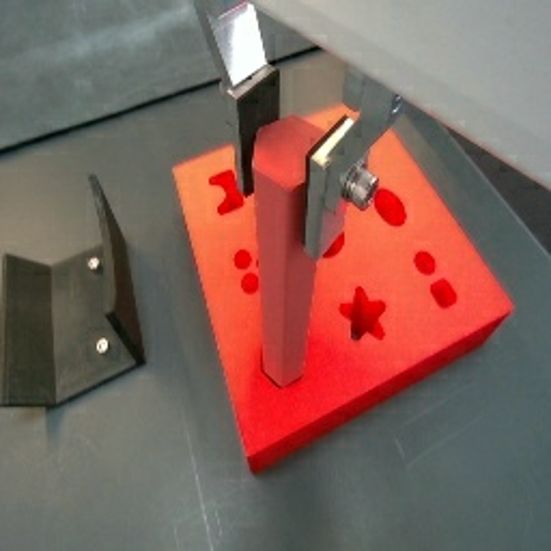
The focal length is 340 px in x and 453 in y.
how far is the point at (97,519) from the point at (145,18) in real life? As the crow flies, the point at (145,18) to the point at (97,519) is 0.45 m.
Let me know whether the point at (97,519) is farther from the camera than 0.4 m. No
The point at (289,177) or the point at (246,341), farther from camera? For the point at (289,177) versus the point at (246,341), the deeper object is the point at (246,341).
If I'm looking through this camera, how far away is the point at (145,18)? The depth of the point at (145,18) is 0.45 m.
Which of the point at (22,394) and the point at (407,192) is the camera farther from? Given the point at (22,394) and the point at (407,192), the farther one from the lens is the point at (407,192).
